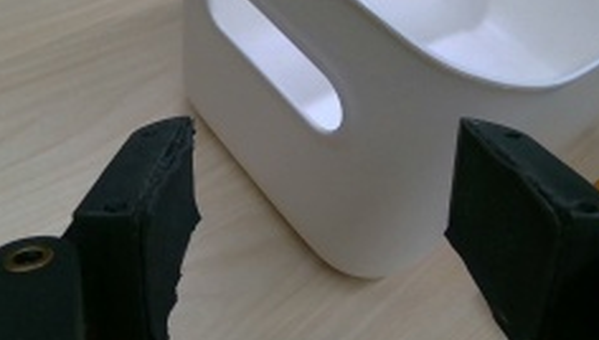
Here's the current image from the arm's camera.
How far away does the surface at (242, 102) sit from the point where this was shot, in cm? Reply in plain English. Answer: From the lens, the surface at (242, 102) is about 24.8 centimetres away.
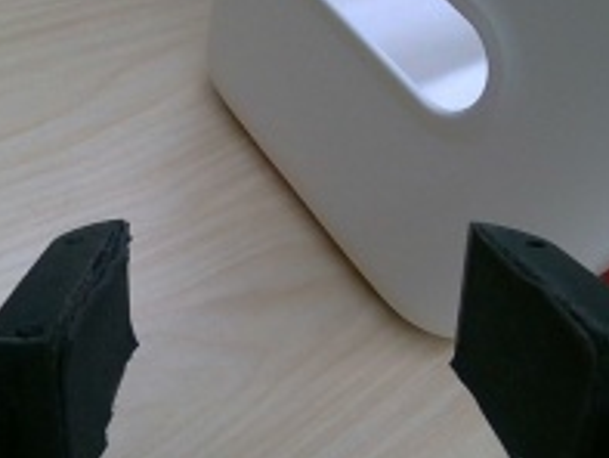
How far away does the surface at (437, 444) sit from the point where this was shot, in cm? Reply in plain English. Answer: From the lens, the surface at (437, 444) is about 22.0 centimetres away.
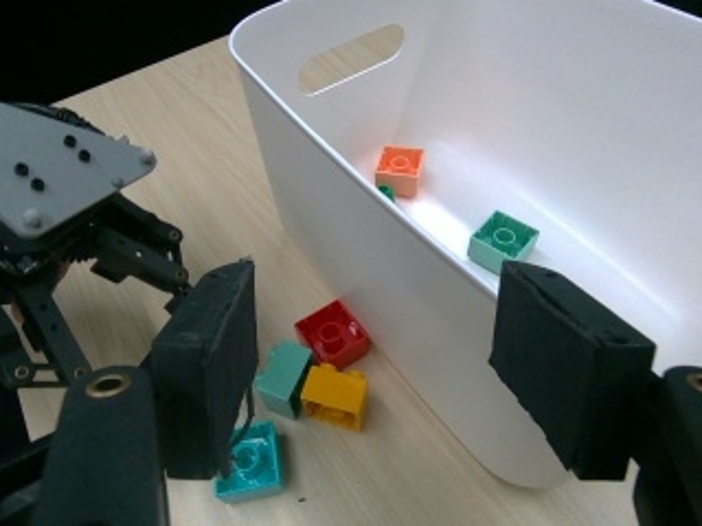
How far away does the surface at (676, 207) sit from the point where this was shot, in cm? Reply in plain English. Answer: From the lens, the surface at (676, 207) is about 26.8 centimetres away.
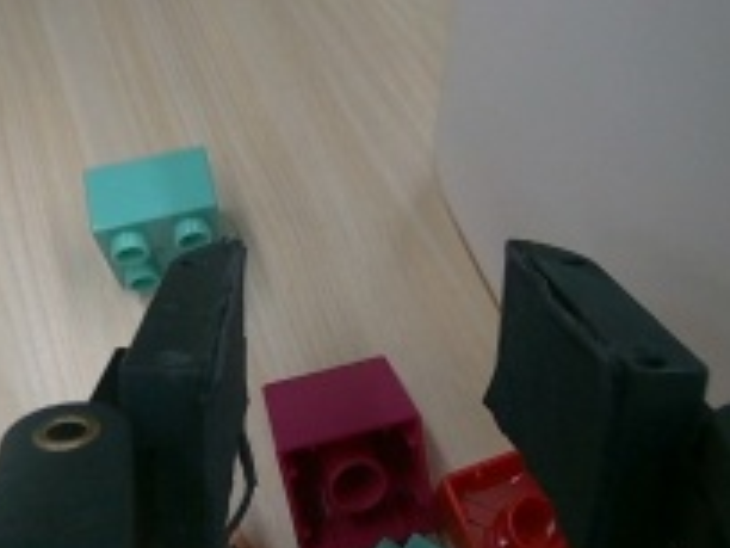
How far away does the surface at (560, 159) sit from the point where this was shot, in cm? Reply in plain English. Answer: From the lens, the surface at (560, 159) is about 14.2 centimetres away.
